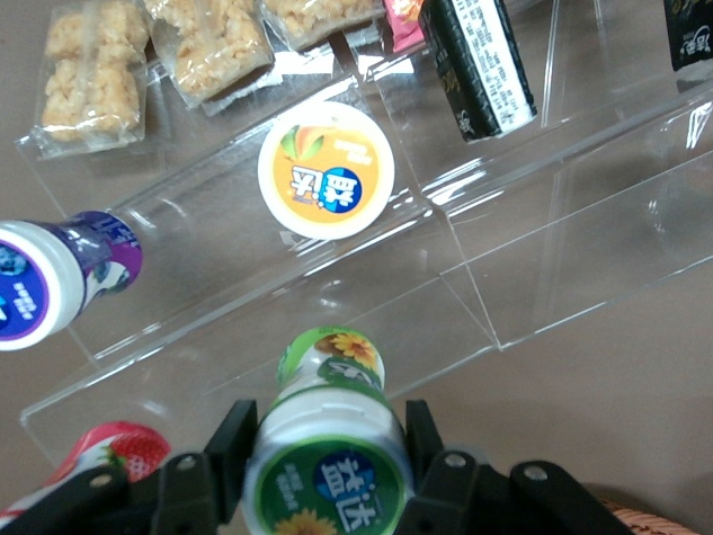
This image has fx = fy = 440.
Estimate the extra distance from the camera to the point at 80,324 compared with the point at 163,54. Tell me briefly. Looks like 0.072 meters.
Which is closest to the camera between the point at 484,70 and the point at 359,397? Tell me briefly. The nearer one is the point at 359,397.
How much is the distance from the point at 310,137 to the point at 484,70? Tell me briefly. Roughly 0.086 meters in a straight line.
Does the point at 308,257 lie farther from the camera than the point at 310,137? yes
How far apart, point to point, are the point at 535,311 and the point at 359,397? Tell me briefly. About 0.267 meters.
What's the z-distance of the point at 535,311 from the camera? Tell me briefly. About 0.363 meters from the camera.
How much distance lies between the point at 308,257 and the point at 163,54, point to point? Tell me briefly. Around 0.174 meters, point to point.
